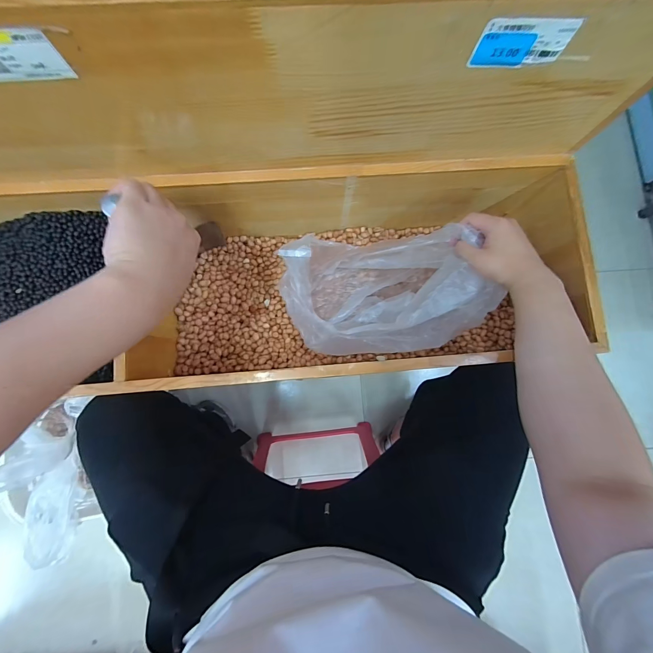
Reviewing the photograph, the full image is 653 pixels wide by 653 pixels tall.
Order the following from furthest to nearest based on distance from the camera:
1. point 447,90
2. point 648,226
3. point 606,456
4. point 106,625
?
point 648,226 > point 106,625 > point 447,90 > point 606,456

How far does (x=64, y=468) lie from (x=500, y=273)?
3.147 ft

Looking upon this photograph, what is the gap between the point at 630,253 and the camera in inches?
47.48

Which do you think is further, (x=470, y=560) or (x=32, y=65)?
(x=470, y=560)

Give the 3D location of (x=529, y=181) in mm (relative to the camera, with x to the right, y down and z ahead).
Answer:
(302, -215, 468)

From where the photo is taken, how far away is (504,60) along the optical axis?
0.280 m

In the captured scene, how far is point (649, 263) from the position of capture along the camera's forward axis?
3.760 ft

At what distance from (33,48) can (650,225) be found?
5.489 ft

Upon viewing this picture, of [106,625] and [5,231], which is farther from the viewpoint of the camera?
[106,625]

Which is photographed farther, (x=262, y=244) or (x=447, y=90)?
(x=262, y=244)

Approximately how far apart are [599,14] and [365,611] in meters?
0.511

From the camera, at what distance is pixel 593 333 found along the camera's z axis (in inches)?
15.57

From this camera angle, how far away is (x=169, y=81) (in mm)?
276

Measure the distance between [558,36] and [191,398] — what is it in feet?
3.635

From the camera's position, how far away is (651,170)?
1.161 m

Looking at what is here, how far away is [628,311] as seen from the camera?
1218 millimetres

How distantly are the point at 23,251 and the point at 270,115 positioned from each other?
0.393m

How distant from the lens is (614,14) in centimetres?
25.0

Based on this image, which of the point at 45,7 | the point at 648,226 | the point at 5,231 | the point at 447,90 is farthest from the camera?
the point at 648,226

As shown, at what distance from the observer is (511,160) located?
0.423 m

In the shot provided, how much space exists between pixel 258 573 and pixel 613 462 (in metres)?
0.376

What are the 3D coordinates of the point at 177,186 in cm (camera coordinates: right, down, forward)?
(-18.1, -17.0, 38.1)

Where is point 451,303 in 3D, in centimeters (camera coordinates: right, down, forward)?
(17.0, -3.1, 42.8)
